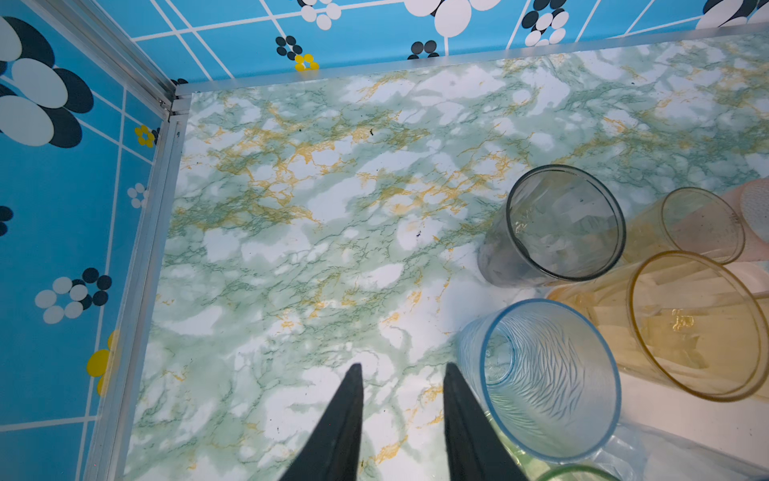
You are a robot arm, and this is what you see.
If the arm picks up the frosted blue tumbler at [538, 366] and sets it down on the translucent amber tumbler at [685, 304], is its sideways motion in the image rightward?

Yes

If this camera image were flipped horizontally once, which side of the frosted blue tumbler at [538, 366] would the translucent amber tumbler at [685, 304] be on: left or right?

Left

